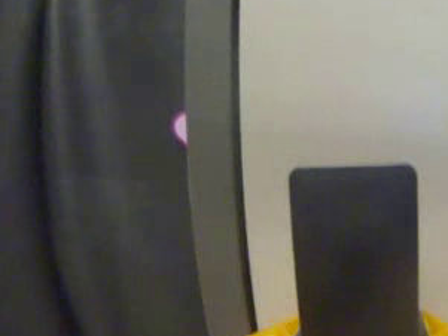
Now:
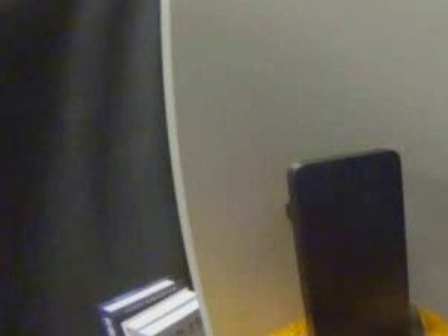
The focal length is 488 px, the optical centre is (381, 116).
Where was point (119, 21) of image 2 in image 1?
out of view
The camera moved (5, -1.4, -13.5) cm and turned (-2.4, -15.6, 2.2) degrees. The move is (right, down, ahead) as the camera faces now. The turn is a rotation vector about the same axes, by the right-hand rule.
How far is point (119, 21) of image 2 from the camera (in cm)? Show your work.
Same point in image 1: out of view, so can't triangulate
Depth by eye ≈ 91.8 cm
